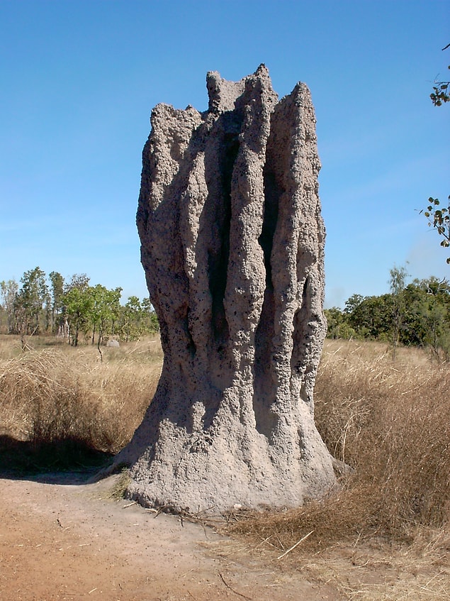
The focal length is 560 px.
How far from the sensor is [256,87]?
15.5 ft

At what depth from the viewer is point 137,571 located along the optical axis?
131 inches

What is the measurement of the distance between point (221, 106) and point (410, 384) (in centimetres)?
472

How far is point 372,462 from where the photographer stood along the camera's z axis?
491 cm

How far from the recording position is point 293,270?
4.65 meters

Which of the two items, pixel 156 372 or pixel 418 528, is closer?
pixel 418 528

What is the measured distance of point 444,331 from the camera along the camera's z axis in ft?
52.5

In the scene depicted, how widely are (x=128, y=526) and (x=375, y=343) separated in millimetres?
14277

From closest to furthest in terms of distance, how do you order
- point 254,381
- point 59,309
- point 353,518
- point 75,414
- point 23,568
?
point 23,568
point 353,518
point 254,381
point 75,414
point 59,309

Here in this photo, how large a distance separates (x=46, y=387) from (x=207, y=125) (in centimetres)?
489

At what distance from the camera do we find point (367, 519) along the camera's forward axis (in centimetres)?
408

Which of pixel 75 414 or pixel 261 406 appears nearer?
pixel 261 406

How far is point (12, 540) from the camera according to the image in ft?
12.3

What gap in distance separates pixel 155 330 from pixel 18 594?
2317 cm

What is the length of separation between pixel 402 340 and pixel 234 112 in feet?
55.6

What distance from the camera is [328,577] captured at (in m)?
3.31

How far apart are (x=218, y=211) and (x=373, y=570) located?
2.99 metres

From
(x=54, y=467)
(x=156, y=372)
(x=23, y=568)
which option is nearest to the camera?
(x=23, y=568)

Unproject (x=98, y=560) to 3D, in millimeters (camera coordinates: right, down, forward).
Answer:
(-781, 1607, 3480)

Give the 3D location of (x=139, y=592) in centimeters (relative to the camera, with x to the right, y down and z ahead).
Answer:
(-47, 160, 309)

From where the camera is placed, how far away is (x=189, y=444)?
449 cm

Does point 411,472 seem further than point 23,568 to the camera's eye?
Yes

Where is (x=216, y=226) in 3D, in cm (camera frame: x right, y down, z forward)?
(-7, -64, 488)
